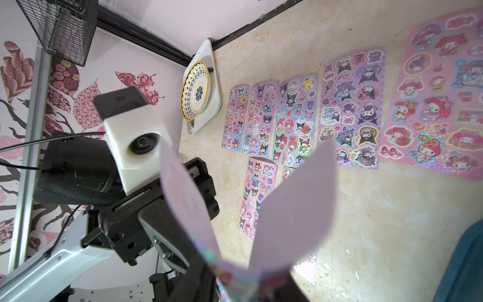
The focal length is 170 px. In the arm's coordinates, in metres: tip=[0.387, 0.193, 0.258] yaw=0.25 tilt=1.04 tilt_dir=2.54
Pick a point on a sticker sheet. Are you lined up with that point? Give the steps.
Sticker sheet: at (431, 135)
Spot straight below the gripper: (357, 210)
Offset right in the image ≈ 0.088 m
Offset up in the image ≈ 0.088 m
Image right, in the arm's axes = (cos(yaw), sin(yaw)) = (cos(0.25), sin(0.25)) = (0.969, 0.247)
Image up, in the arm's axes = (-sin(yaw), cos(yaw)) = (-0.247, 0.969)
Move = offset right × image right + offset up × image up = 0.088 × (0.969, 0.247) + 0.088 × (-0.247, 0.969) = (0.064, 0.107) m
New position = tip + move = (0.387, 0.193) + (0.064, 0.107) = (0.451, 0.300) m
Distance to move = √(0.064² + 0.107²) = 0.125 m
Lined up (within 0.02 m)? 0.125 ≥ 0.02, so no
